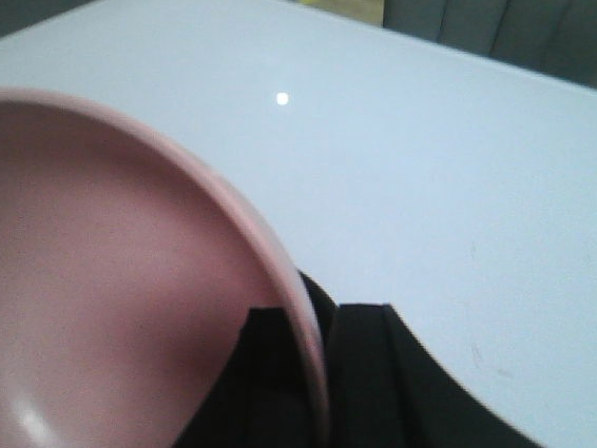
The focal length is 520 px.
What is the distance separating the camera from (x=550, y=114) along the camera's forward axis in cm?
54.1

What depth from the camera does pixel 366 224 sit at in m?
0.432

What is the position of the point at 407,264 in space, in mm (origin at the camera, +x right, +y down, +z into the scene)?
(85, 31, 403)

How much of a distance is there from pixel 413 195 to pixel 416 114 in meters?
0.126

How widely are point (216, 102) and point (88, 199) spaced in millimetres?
425

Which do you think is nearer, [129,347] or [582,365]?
[129,347]

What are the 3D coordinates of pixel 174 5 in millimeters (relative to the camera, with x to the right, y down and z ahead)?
(-172, -303, 717)

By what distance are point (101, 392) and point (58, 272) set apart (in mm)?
38

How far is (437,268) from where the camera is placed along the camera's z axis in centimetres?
40.0

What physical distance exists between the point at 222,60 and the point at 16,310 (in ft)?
1.658

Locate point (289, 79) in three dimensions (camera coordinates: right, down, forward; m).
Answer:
(-0.010, -0.165, 0.586)

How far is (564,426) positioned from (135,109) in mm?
466

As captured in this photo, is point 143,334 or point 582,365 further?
point 582,365

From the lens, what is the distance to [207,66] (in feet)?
1.978

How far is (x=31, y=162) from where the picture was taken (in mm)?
134

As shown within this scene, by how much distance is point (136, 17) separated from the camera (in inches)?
27.10

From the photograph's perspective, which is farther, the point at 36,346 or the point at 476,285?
the point at 476,285

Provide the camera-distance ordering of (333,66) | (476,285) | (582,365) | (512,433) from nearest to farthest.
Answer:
(512,433)
(582,365)
(476,285)
(333,66)

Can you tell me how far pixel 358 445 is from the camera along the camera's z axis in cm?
8.0

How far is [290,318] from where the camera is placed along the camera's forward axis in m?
0.106

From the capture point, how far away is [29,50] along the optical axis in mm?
623

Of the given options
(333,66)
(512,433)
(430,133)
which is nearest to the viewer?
(512,433)

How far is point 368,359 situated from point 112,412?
0.098m
